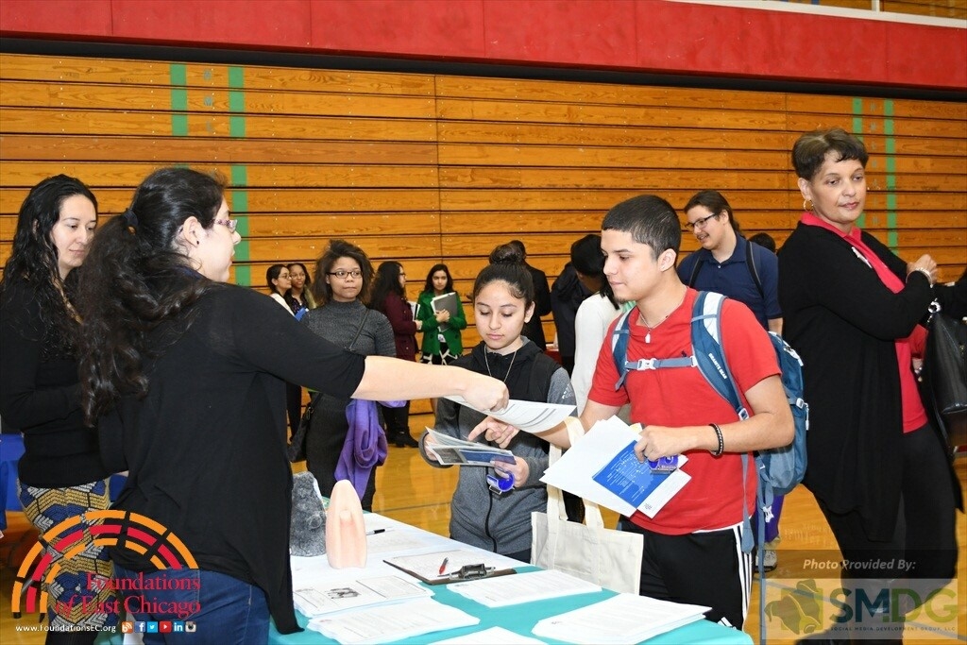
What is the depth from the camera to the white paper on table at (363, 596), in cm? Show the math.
Edges: (295, 607), (420, 584)
Actual span parallel to the image plane ≈ 30.2 cm
Apparent span = sqrt((420 - 295)^2 + (607 - 584)^2) = 127 px
Focal length ≈ 930 px
Depth = focal length * actual span / apparent span = 930 * 30.2 / 127 = 221.1 cm
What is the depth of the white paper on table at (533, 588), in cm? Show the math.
Edges: (446, 586), (601, 590)
Actual span parallel to the image plane ≈ 37.0 cm
Apparent span = sqrt((601 - 446)^2 + (590 - 586)^2) = 155 px
Depth = focal length * actual span / apparent span = 930 * 37.0 / 155 = 222.0 cm
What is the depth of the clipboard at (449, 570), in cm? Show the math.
Edges: (384, 560), (515, 572)
Actual span parallel to the image plane ≈ 33.4 cm
Apparent span = sqrt((515 - 384)^2 + (572 - 560)^2) = 132 px
Depth = focal length * actual span / apparent span = 930 * 33.4 / 132 = 235.3 cm
